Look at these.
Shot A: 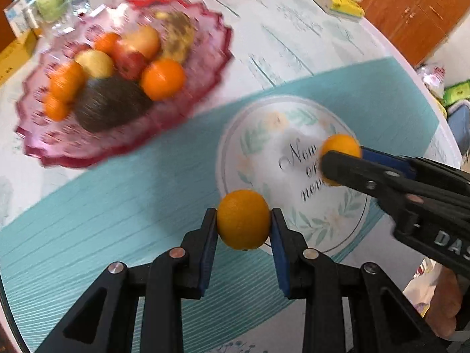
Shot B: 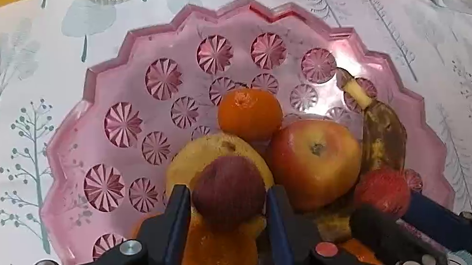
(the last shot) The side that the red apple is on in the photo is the right.
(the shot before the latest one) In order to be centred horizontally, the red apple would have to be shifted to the right.
